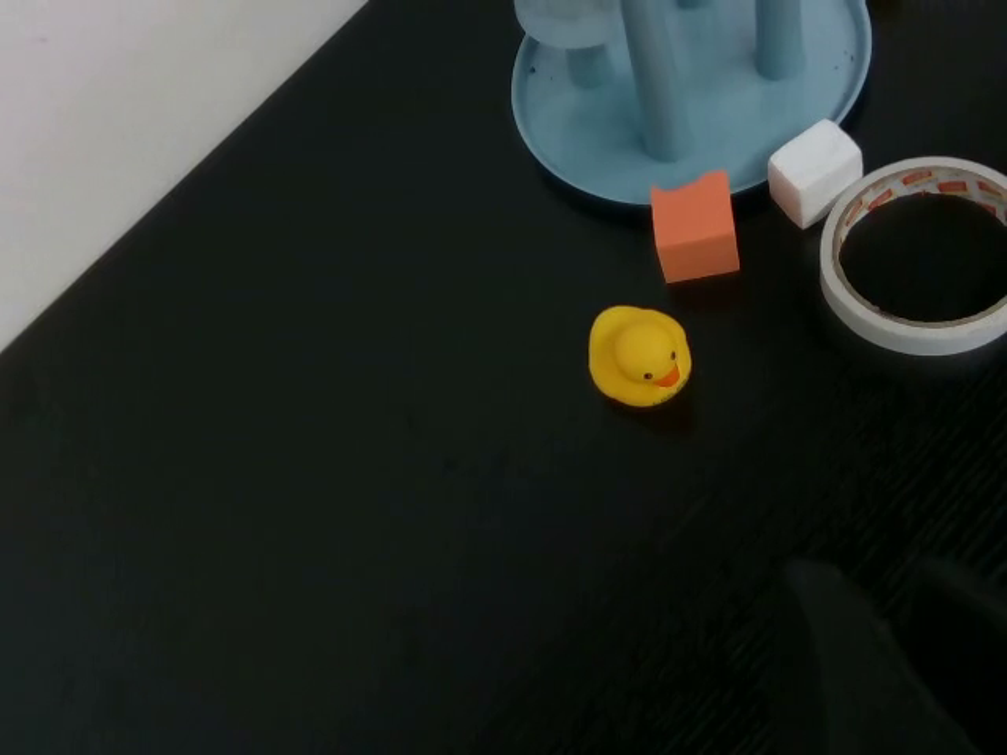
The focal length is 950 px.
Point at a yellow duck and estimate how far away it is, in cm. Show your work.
Location: (638, 349)
Edges: (589, 357), (689, 357)
Span in pixels = 689 - 589 = 100 px
Physical span: about 5.0 cm
Distance = focal length * physical span / span in pixels = 950 * 5.0 / 100 = 47.5 cm
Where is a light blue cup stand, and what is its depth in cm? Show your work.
Location: (700, 85)
Edges: (513, 103), (853, 103)
Span in pixels = 853 - 513 = 340 px
Physical span: about 19.6 cm
Distance = focal length * physical span / span in pixels = 950 * 19.6 / 340 = 54.8 cm
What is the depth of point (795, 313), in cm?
47.8
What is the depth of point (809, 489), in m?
0.436
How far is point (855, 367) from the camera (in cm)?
45.7
